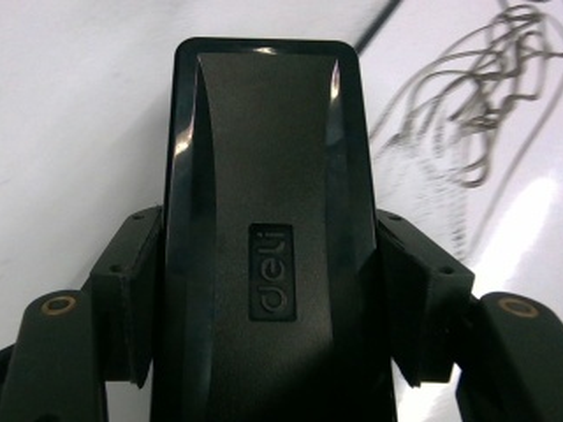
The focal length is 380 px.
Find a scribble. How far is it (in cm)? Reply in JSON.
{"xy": [442, 145], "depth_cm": 12.7}
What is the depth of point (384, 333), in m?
0.07
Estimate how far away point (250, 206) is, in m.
0.08
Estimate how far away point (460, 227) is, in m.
0.12
